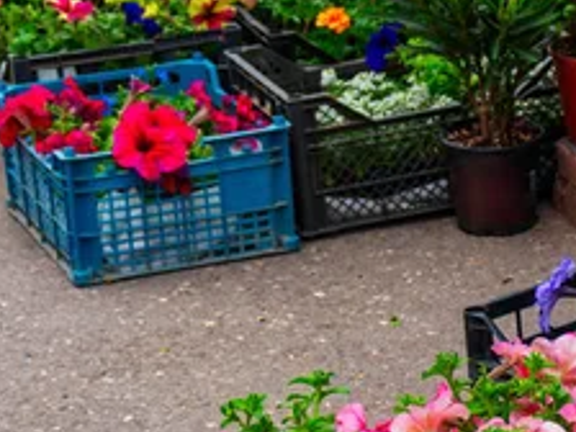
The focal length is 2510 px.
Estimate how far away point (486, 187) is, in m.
7.391
